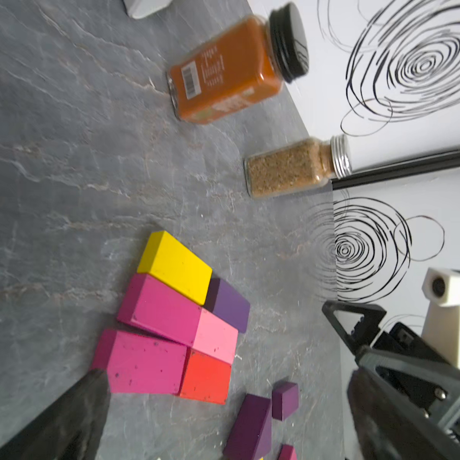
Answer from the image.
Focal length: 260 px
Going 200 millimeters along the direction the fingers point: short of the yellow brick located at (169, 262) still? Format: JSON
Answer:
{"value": false}
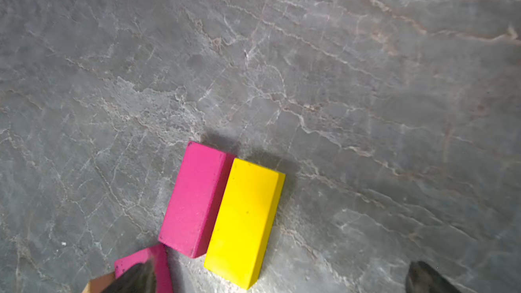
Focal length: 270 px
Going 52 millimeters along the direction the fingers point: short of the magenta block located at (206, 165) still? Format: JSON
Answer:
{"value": true}
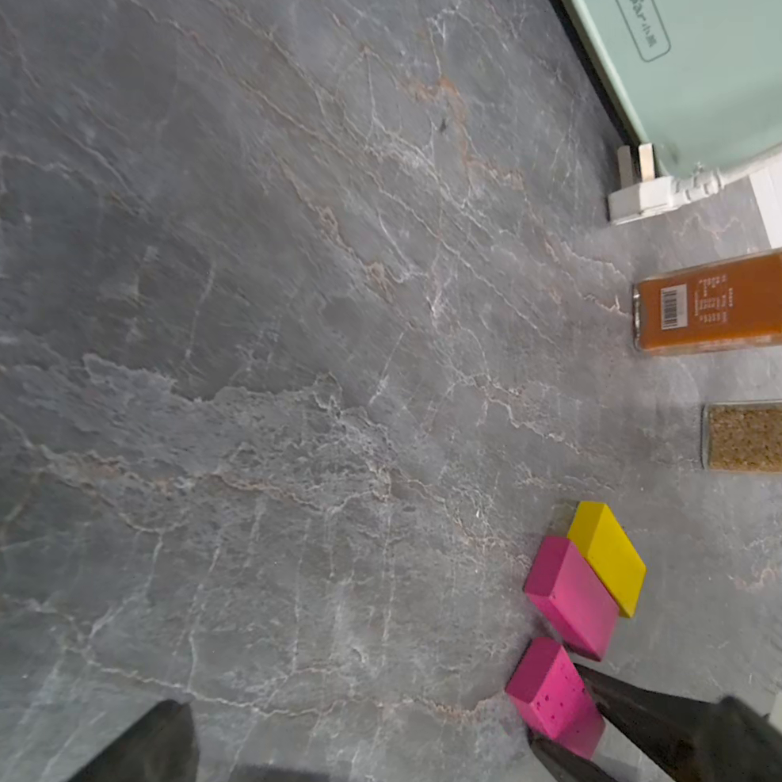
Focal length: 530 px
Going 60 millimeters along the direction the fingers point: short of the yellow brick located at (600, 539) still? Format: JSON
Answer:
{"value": true}
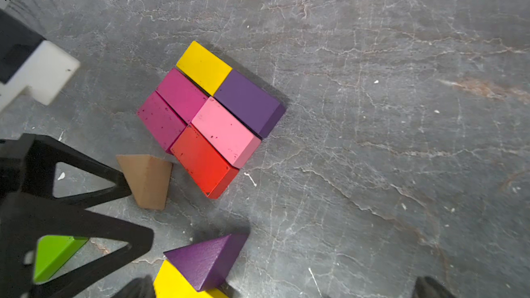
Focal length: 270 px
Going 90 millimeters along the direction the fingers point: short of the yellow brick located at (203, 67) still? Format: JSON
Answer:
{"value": true}
